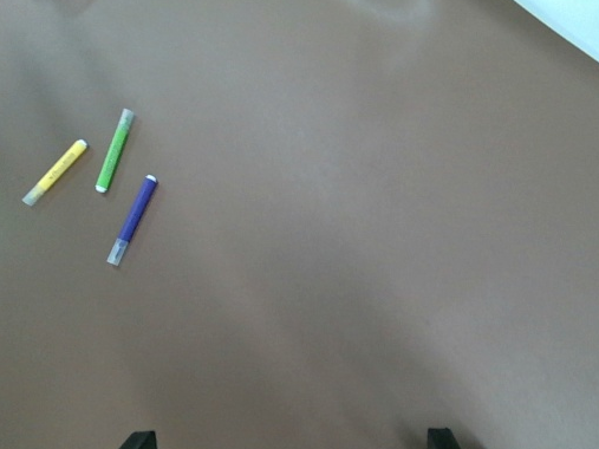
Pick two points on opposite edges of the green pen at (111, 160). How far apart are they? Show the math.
Real size ≈ 13.3 cm
Opposite edges: (100, 191), (130, 110)
Size in pixels = √((130 − 100)² + (191 − 110)²) = 86 px
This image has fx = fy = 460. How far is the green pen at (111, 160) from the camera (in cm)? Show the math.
Distance from the camera = focal length × real size / size in pixels = 460 × 13.3 / 86 = 71.1 cm
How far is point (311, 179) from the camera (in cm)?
55.6
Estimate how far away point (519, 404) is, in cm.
41.7
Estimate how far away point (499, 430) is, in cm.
41.7
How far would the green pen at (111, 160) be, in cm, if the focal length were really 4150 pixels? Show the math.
Distance from the camera = focal length × real size / size in pixels = 4150 × 13.3 / 86 = 641.8 cm
